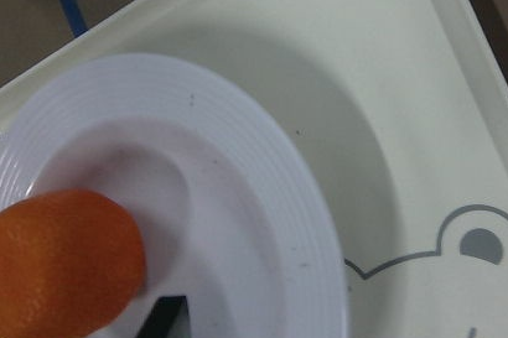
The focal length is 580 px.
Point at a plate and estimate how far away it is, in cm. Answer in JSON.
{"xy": [151, 131], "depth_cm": 28.0}
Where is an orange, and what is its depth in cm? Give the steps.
Location: (56, 265)
Endpoints: (21, 202), (87, 333)
Size in the image = √((87 − 21)² + (333 − 202)²) = 147 px
True size ≈ 6.6 cm
Depth = focal length × true size / size in the image = 580 × 6.6 / 147 = 26.0 cm
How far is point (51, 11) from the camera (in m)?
0.339
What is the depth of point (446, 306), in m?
0.237
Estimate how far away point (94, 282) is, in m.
0.257
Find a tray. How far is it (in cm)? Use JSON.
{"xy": [331, 10], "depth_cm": 26.3}
